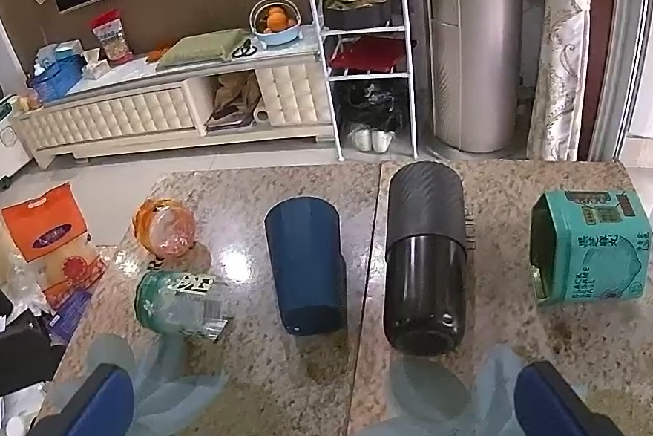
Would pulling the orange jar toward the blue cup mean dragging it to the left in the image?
No.
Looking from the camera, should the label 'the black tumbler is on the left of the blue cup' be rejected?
Yes.
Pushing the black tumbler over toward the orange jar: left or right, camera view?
Left.
